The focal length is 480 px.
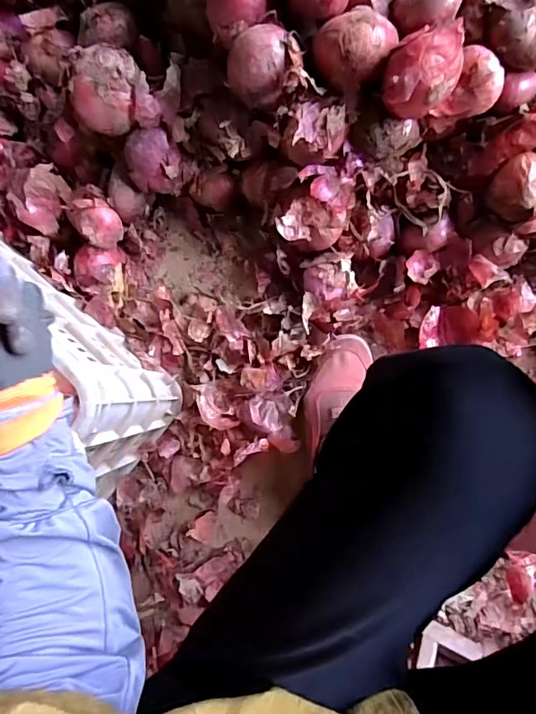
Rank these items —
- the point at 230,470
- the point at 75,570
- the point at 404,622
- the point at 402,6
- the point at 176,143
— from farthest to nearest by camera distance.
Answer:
the point at 230,470, the point at 176,143, the point at 402,6, the point at 75,570, the point at 404,622

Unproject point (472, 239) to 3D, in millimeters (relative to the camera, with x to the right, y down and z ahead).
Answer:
(272, -156, 637)

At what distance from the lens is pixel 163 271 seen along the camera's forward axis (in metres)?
0.745

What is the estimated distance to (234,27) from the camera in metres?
0.524

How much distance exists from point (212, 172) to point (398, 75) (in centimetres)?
27.6

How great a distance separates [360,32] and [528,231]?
0.301 metres

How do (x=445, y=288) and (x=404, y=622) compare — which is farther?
(x=445, y=288)

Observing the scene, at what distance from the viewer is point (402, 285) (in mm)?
674

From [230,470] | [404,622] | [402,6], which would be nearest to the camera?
[404,622]

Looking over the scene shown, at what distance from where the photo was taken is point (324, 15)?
516mm

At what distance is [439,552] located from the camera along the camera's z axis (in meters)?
0.272

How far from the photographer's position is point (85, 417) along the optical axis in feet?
1.431

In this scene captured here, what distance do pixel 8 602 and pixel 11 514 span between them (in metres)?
0.056

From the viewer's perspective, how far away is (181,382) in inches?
28.31

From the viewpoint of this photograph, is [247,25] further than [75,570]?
Yes

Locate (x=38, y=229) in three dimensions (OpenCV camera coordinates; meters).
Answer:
(-0.339, -0.188, 0.708)

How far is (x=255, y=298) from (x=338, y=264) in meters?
0.139

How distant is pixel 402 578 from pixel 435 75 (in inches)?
19.25

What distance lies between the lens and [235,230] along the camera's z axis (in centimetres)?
73.4

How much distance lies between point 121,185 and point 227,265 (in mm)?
184

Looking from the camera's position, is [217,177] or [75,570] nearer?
[75,570]

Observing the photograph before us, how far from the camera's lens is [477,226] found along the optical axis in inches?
25.11

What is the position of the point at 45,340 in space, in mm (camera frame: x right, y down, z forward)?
(-156, -11, 338)
